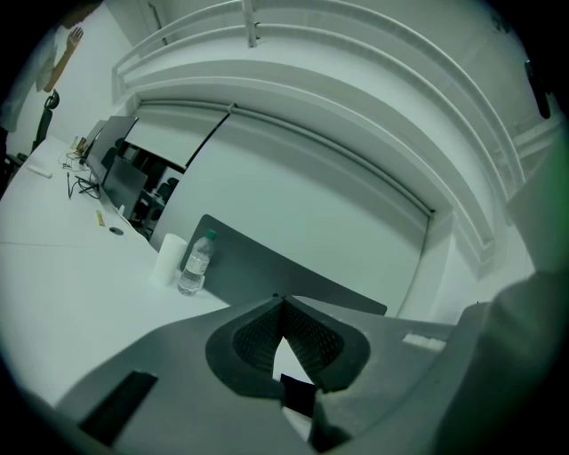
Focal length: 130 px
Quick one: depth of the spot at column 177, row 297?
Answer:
Roughly 30.7 centimeters.
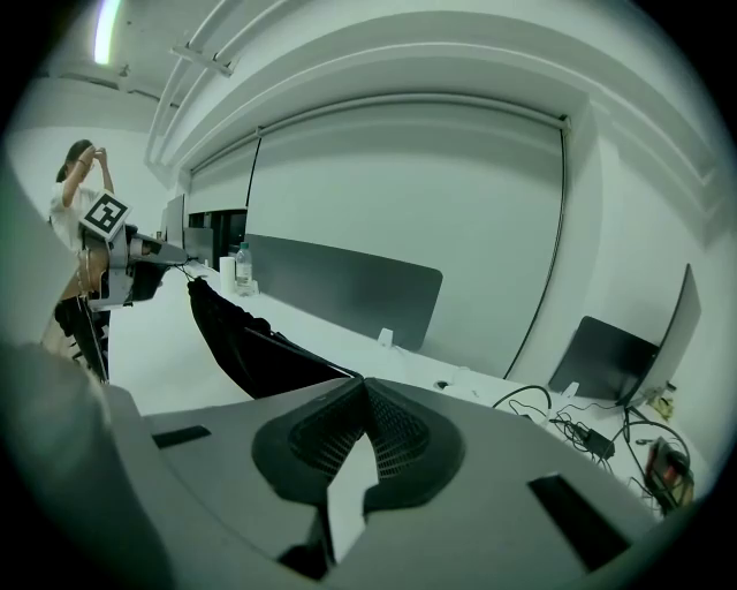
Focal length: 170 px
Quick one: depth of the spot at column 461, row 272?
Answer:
Roughly 61.9 centimeters.
